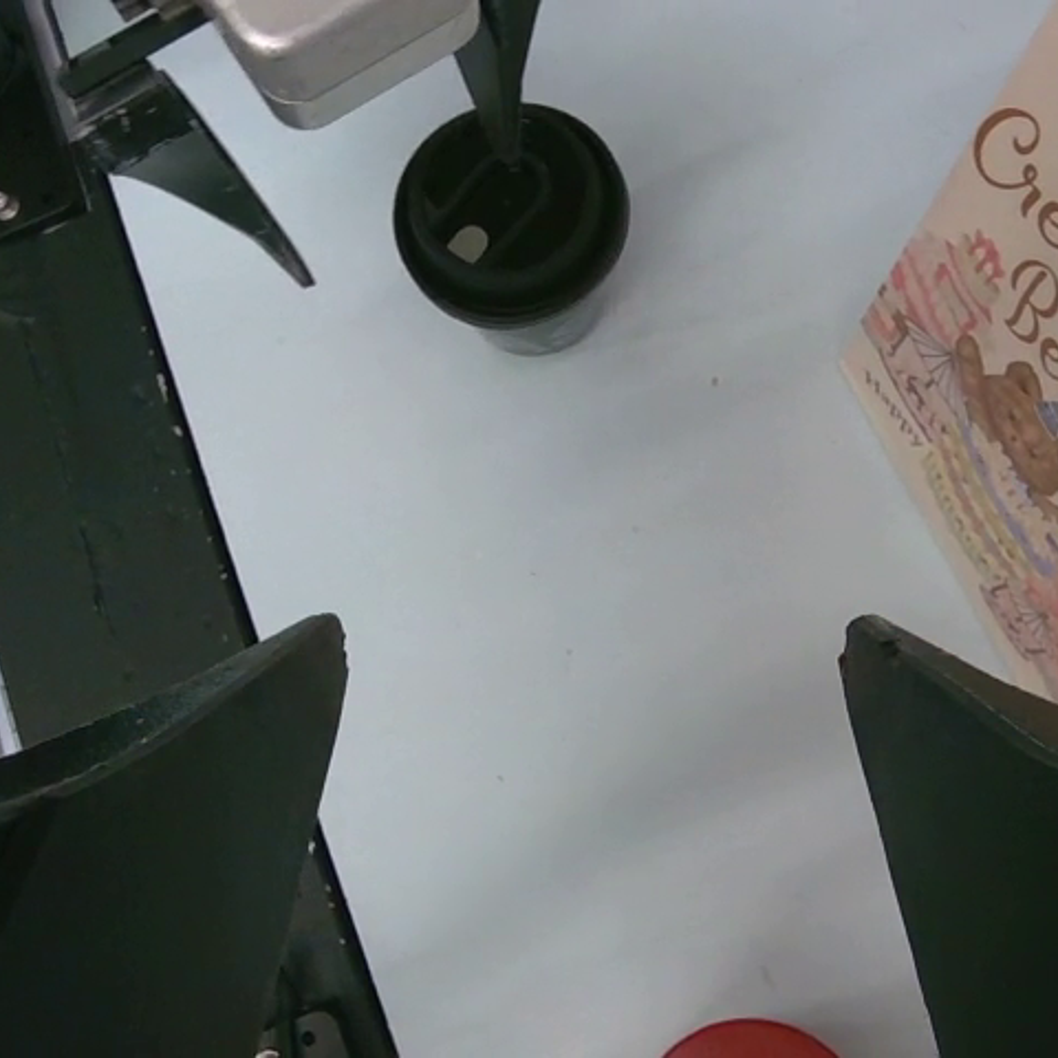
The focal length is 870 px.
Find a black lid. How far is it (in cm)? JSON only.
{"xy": [503, 243], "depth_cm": 32.4}
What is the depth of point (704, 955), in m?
0.370
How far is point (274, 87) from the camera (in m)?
0.141
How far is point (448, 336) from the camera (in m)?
0.422
